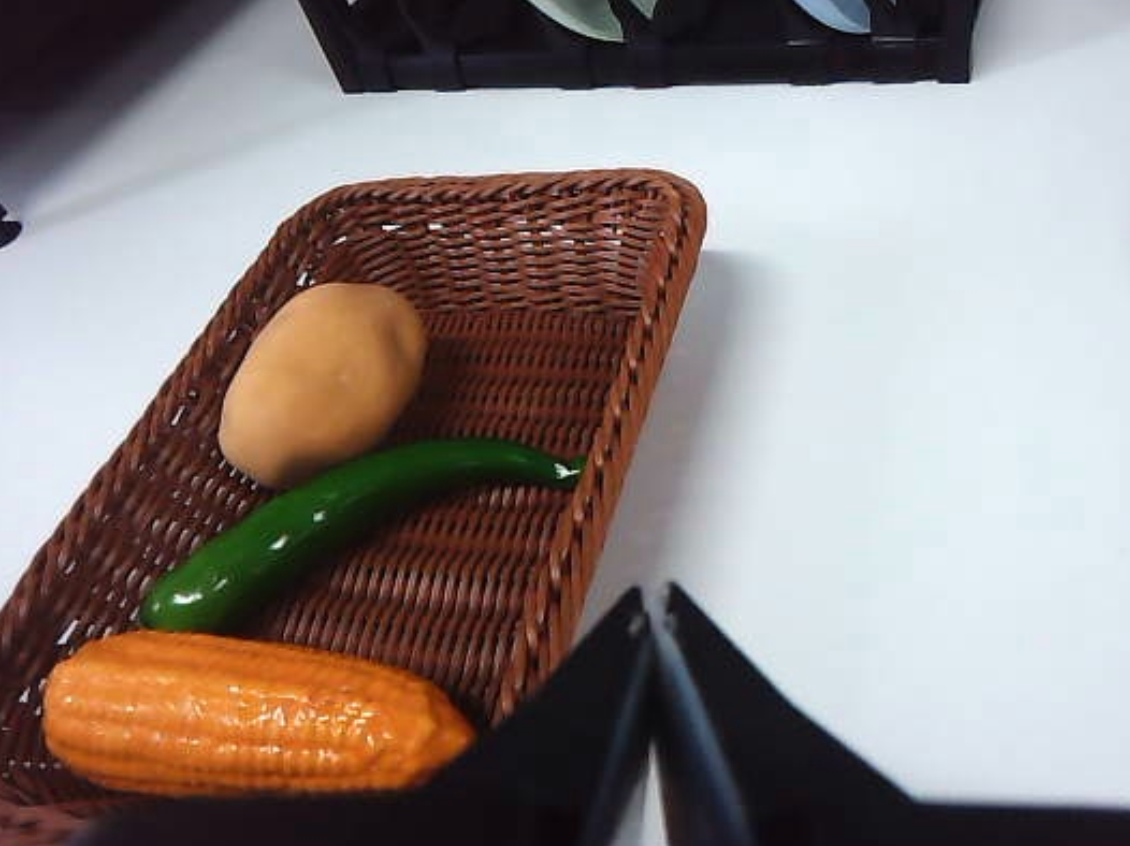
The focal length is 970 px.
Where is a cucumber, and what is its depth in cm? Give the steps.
Pixel: (327, 524)
Edges: (142, 605), (528, 446)
Span in pixels = √((528 − 142)² + (605 − 446)²) = 417 px
Physical span ≈ 14.0 cm
Depth = focal length × physical span ÷ span in pixels = 970 × 14.0 ÷ 417 = 32.6 cm
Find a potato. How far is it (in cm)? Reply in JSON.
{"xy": [321, 376], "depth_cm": 34.4}
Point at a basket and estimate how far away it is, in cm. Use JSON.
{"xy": [634, 353], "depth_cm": 33.0}
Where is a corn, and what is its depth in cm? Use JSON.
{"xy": [241, 713], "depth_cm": 27.6}
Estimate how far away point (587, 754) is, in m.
0.085
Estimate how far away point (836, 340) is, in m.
0.408
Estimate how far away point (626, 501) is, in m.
0.374
